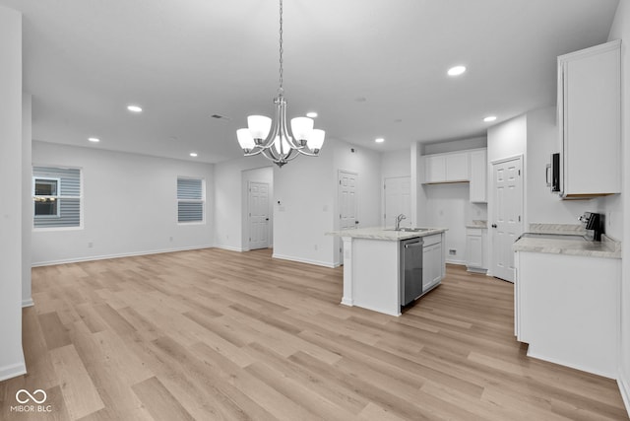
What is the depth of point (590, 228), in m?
2.793
